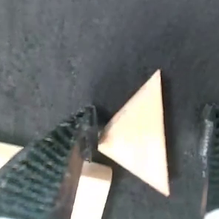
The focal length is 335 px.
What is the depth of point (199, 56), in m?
0.113
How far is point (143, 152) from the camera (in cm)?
12.3
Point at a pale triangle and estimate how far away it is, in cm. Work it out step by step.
Position in the image: (143, 132)
Edge pixels: (100, 137), (164, 133)
Span in pixels = sqrt((164 - 100)^2 + (137 - 133)^2) = 64 px
Real span: about 2.3 cm
Distance = focal length * real span / span in pixels = 335 * 2.3 / 64 = 12.0 cm
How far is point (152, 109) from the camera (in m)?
0.118
